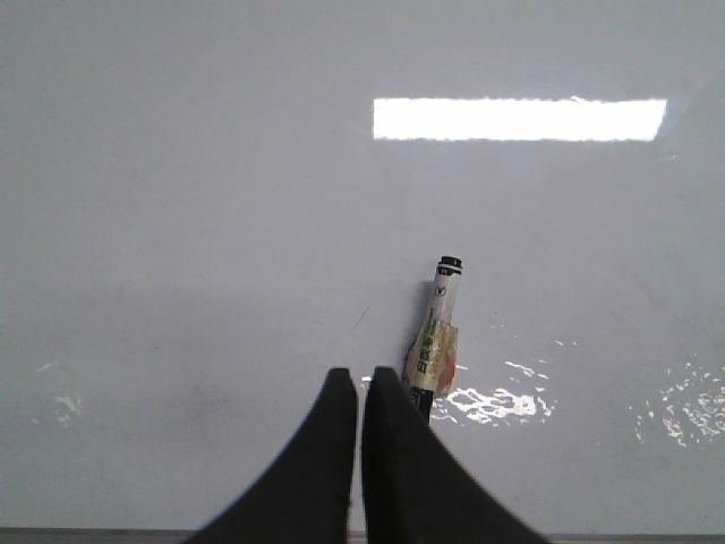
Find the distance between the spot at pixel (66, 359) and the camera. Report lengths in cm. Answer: Approximately 33.7 cm.
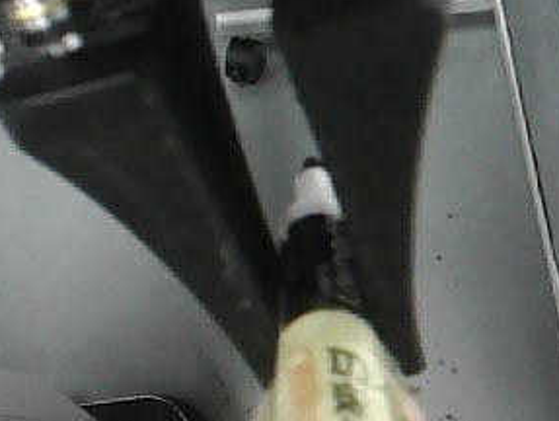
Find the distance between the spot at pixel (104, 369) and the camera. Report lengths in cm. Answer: Approximately 115.6 cm.
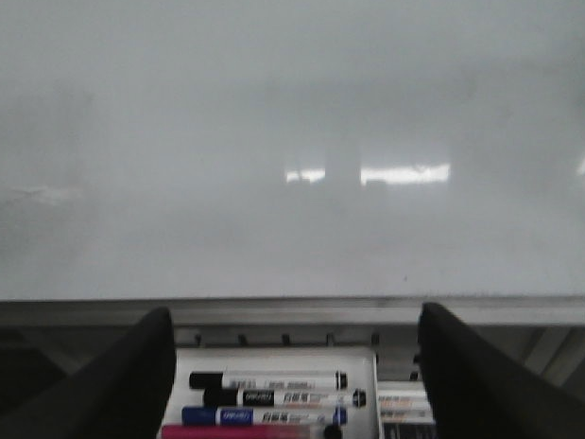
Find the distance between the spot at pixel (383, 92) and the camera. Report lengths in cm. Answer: Approximately 26.9 cm.
